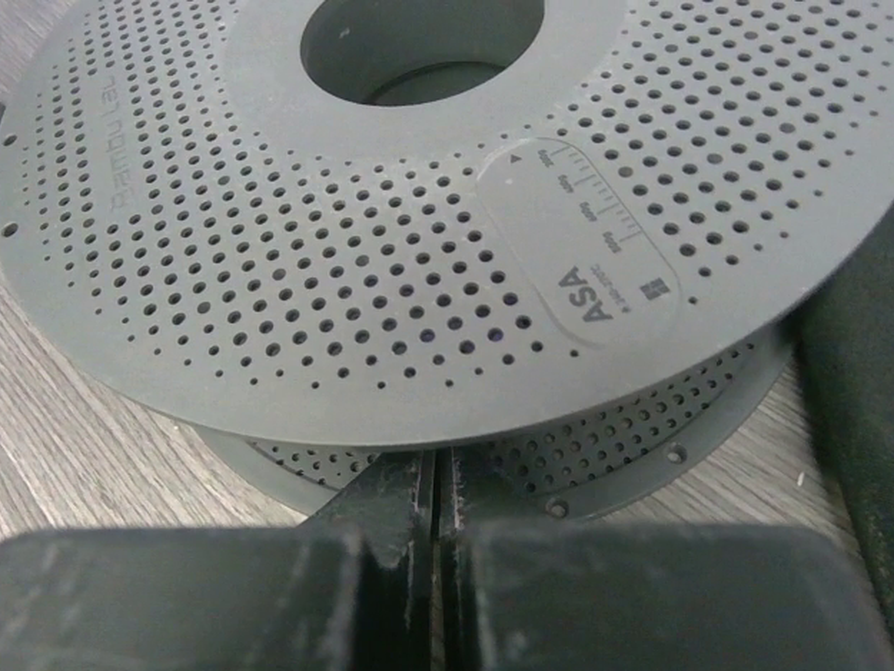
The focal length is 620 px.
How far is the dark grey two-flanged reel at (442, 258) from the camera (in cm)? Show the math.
Real size: about 14.5 cm
Endpoints: (2, 258), (844, 258)
Size in the image = 844 - 2 = 842 px
Distance from the camera = focal length * real size / size in the image = 620 * 14.5 / 842 = 10.7 cm
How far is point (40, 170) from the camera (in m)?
0.13
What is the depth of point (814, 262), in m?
0.09
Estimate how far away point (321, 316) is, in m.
0.10
